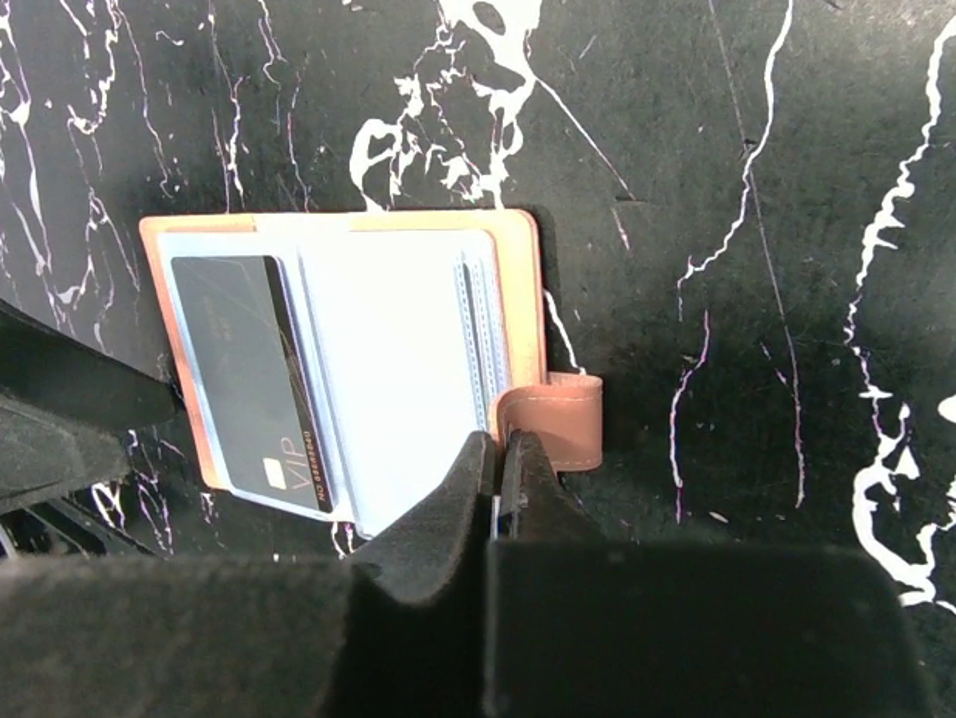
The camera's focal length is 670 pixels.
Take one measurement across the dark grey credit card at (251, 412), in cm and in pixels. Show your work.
Physical span ≈ 8.5 cm
Edges: (220, 257), (269, 498)
Span in pixels = sqrt((269 - 220)^2 + (498 - 257)^2) = 246 px
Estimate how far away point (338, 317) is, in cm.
18.9
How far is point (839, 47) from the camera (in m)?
0.116
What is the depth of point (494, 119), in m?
0.155
